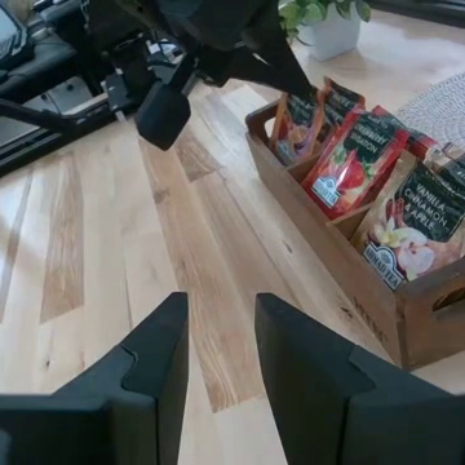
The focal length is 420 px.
After a horizontal flip of this frame, like a selfie preview, where would the vanilla label at (x=413, y=233) appear: left or right?
left

To measure how far the vanilla label at (x=413, y=233) is from the gripper, holding the tape's zero end at the gripper, which way would the tape run as seen from the camera, left or right?
right

To push the tray at (x=439, y=304) off the farther of the photo's left and right edges, which side of it do I poke, right or left?
right

